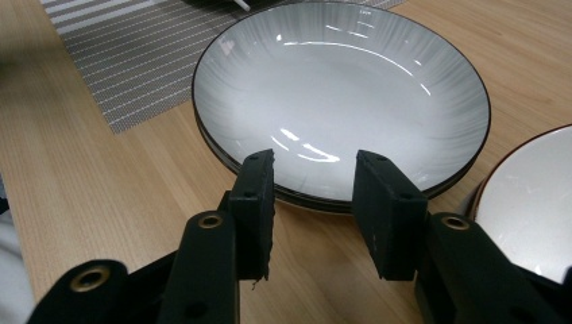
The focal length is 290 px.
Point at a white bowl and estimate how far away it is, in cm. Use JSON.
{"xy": [328, 78], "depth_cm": 22.2}
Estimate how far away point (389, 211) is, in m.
0.07
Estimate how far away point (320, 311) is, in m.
0.14
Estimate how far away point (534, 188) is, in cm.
10.0
